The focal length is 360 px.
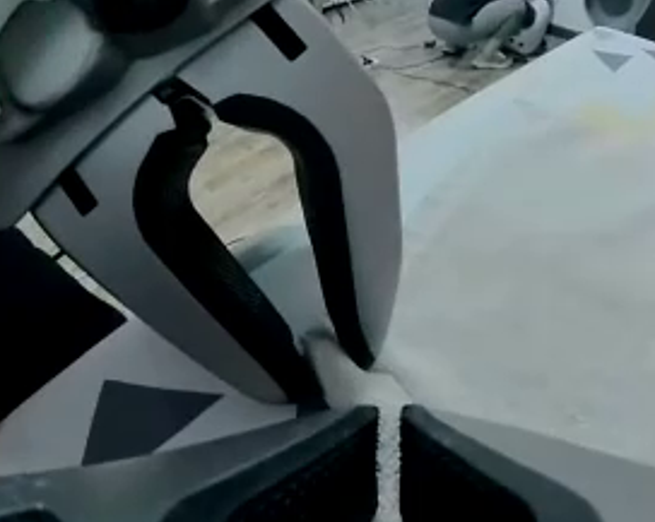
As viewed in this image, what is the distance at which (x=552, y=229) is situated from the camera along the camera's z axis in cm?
16.3

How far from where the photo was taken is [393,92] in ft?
5.966

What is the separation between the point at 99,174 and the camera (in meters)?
0.108

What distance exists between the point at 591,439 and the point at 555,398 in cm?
2.0

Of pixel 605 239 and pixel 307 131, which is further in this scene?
pixel 605 239

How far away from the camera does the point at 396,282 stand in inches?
4.81

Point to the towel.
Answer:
[388,508]

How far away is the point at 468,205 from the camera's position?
0.184 metres

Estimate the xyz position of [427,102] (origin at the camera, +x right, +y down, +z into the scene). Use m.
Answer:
(0.489, -0.809, 1.694)

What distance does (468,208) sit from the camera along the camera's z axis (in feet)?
0.603

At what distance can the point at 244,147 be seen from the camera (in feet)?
5.499

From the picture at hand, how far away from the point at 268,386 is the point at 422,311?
6.9cm

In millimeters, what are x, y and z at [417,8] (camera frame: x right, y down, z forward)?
(765, -2355, 2866)

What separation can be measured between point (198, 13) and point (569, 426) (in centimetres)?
17.6

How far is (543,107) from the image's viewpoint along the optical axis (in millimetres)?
239

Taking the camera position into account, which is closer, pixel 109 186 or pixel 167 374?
pixel 109 186

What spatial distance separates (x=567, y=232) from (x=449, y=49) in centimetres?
248.1

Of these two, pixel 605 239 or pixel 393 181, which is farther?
pixel 605 239
